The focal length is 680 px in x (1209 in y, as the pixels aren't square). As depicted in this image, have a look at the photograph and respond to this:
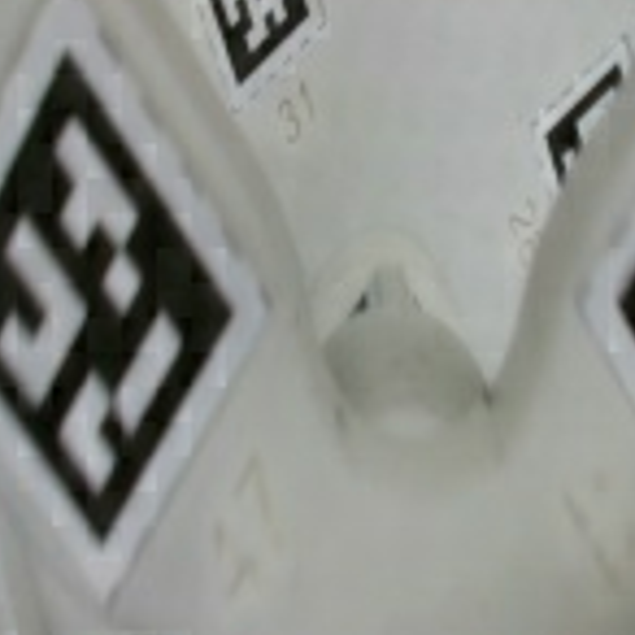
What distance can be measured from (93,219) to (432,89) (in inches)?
4.69

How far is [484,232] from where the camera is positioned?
17.3cm

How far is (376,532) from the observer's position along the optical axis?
67 millimetres

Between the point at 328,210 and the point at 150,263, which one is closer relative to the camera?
the point at 150,263

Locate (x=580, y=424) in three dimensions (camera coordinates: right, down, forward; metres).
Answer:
(0.025, 0.006, 0.063)

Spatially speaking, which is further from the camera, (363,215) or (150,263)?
(363,215)

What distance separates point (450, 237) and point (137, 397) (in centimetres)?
12.0

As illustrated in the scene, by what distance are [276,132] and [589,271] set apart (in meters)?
0.12

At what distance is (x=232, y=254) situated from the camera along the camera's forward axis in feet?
0.21

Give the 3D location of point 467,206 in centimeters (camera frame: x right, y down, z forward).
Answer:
(3.8, -1.6, 17.3)

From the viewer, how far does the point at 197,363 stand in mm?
65

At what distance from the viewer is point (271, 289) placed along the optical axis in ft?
0.21

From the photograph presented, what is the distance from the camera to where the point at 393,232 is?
0.17 meters

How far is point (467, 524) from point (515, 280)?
0.12 metres

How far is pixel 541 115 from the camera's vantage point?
0.555 ft

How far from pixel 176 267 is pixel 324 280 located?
112 mm

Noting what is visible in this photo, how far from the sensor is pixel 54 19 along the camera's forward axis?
6.2 cm

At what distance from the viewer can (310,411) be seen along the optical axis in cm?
6.6

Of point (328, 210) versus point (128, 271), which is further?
point (328, 210)

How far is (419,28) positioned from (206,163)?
11.5cm

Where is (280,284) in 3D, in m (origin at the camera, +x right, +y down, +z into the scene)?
(-0.003, -0.002, 0.065)
